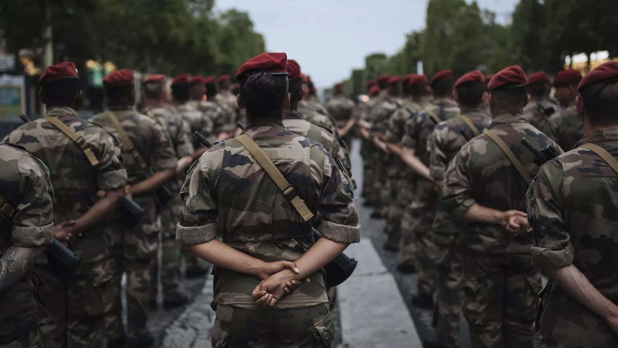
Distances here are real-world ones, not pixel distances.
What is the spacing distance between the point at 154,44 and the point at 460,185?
41.6 m

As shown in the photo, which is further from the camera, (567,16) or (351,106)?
(567,16)

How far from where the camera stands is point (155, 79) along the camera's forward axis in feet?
26.8

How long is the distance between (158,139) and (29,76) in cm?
3516

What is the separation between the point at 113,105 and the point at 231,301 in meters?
3.48

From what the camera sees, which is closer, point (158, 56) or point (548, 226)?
point (548, 226)

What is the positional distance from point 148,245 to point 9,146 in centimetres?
298

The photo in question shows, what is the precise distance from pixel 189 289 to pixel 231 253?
538 cm

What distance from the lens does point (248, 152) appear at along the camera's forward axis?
350cm

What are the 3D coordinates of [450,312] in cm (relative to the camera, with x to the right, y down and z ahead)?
(120, 117, 634)

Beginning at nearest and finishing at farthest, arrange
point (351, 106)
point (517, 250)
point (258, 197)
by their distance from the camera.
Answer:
point (258, 197) → point (517, 250) → point (351, 106)

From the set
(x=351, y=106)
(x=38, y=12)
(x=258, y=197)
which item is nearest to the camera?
(x=258, y=197)

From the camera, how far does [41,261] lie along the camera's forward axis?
16.0ft

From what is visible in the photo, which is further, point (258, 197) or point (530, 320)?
point (530, 320)

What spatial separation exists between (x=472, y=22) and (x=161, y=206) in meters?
67.7

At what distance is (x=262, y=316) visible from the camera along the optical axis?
3.47 m

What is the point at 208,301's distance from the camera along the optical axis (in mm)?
8013

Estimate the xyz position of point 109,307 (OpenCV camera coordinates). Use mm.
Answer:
(-1397, 931, 5163)

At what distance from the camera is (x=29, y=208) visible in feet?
12.1

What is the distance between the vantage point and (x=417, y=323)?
7.30 m

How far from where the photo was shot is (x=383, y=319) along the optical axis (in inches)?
288

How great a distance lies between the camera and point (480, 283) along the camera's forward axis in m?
5.02

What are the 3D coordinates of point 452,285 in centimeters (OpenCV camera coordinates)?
(124, 96, 644)
